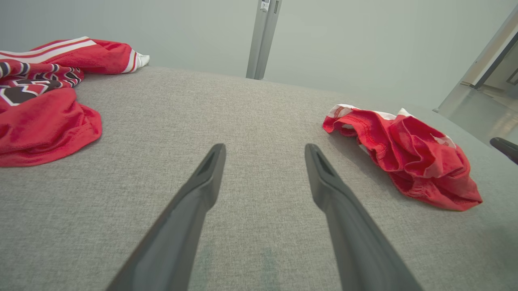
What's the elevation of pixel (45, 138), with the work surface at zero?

About 0.6 inches

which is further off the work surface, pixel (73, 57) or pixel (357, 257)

Pixel (357, 257)

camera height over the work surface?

About 6.5 inches

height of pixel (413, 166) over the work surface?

About 1.7 inches

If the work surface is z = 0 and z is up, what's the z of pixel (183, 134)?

About 0.0 inches

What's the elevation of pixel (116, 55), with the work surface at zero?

About 0.6 inches

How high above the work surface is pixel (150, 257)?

About 3.9 inches

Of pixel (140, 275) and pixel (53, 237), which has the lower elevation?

Pixel (53, 237)

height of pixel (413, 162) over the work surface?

About 1.9 inches

